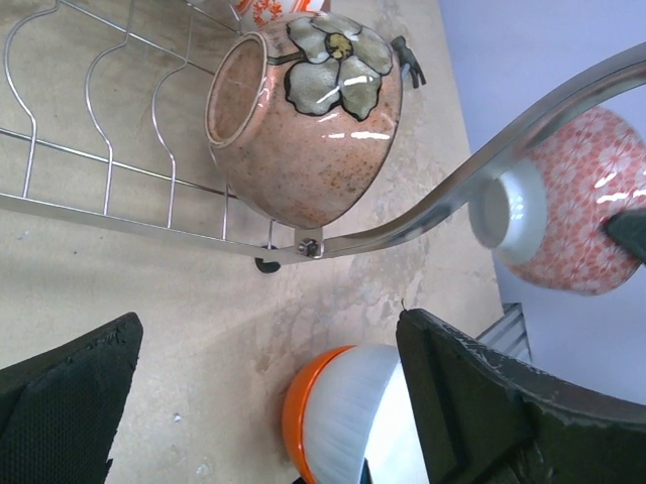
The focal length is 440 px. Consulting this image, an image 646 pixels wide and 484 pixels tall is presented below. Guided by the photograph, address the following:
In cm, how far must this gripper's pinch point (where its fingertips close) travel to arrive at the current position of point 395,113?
13.2

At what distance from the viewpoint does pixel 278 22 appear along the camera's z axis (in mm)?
231

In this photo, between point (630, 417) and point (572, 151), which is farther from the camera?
point (572, 151)

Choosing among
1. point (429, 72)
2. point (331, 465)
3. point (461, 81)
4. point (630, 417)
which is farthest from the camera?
point (461, 81)

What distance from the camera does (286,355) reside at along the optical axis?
1.199ft

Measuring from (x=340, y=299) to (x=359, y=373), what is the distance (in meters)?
0.135

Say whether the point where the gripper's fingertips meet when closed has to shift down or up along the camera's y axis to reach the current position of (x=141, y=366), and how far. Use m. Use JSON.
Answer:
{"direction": "down", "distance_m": 0.056}

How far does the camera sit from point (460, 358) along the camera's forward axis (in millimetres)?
108

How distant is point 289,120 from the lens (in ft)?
0.693

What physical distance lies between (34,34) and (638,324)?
0.722 metres

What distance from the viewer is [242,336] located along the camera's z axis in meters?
0.336

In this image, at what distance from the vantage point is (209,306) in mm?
319

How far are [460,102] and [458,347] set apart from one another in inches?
24.04

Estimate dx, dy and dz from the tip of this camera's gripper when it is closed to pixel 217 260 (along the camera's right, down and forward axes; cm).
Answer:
(-6.5, -1.2, 18.1)

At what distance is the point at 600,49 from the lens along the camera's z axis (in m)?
0.551

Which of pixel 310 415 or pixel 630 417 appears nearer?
pixel 630 417

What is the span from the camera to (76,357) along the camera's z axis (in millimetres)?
102

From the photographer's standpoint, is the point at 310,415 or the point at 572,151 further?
the point at 310,415

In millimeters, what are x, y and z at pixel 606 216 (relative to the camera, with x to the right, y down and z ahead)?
(143, -13, 226)

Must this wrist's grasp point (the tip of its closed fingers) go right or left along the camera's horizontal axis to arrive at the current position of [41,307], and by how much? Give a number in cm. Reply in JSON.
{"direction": "left", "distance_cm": 14.7}

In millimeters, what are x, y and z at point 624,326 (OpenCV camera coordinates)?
(407, 114, 603)

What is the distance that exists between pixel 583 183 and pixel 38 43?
0.322m

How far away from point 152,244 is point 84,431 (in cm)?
20.2

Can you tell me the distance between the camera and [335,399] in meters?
0.283

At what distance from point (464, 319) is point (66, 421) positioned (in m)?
0.555

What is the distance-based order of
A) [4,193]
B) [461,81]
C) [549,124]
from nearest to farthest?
[549,124] → [4,193] → [461,81]

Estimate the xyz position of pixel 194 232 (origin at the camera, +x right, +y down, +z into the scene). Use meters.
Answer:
(-0.096, -0.007, 0.317)
